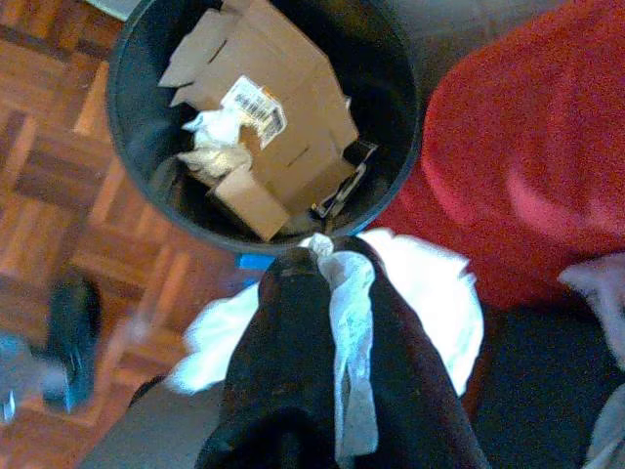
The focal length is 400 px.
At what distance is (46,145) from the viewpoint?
628 millimetres

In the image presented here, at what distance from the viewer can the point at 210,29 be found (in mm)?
428

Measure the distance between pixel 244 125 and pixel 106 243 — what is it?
1.056 feet

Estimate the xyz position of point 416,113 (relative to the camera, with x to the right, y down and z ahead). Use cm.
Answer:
(10.3, -11.6, 39.4)

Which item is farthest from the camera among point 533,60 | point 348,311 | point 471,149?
point 471,149

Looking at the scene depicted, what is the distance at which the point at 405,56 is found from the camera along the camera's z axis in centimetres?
38.9

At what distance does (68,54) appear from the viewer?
63.2 centimetres

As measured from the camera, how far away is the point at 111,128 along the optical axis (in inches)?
13.74

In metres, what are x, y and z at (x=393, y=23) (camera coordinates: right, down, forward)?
(0.079, -0.203, 0.387)

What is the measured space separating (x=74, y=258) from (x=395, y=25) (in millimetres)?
575

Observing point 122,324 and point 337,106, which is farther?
point 122,324

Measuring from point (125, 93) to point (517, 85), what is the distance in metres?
0.34

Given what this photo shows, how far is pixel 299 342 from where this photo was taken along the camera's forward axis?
0.191 feet

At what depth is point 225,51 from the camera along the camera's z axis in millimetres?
447

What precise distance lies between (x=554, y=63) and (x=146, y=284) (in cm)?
60.3

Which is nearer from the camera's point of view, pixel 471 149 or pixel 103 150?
pixel 471 149

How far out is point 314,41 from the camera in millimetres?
465

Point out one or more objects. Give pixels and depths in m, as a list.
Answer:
- white tissue [346,321]: 0.063 m
- cardboard [278,116]: 0.474 m
- black bin [132,116]: 0.389 m
